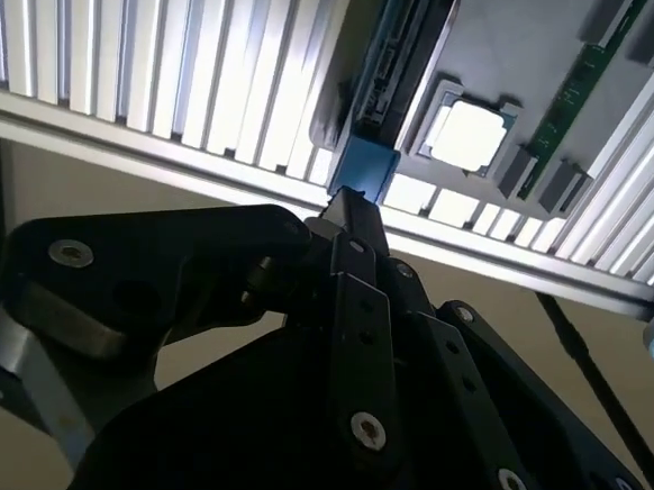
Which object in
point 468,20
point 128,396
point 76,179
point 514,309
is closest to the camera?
point 128,396

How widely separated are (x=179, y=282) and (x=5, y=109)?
336 mm

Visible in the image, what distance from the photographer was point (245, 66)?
0.302 meters

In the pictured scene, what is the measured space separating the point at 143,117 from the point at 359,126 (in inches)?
8.54

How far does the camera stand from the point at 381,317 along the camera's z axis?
3.48 inches

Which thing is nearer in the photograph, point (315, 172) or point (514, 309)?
point (315, 172)

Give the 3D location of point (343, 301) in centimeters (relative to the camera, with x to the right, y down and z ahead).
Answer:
(0.3, 1.1, 8.7)

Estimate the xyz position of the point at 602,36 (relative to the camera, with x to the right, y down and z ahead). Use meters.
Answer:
(0.166, -0.126, 0.260)

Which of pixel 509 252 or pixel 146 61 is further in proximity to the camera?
pixel 509 252

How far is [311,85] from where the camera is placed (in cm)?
30.7

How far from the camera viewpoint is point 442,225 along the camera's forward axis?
1.186ft

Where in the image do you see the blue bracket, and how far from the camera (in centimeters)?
(362, 172), 17.0 centimeters

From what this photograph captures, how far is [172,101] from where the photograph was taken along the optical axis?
315 mm

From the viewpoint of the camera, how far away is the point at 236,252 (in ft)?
0.305

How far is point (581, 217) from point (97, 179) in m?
1.240

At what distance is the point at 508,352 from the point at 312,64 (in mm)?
251

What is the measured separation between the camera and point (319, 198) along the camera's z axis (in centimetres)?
35.3

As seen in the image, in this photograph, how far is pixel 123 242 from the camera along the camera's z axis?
8.0cm
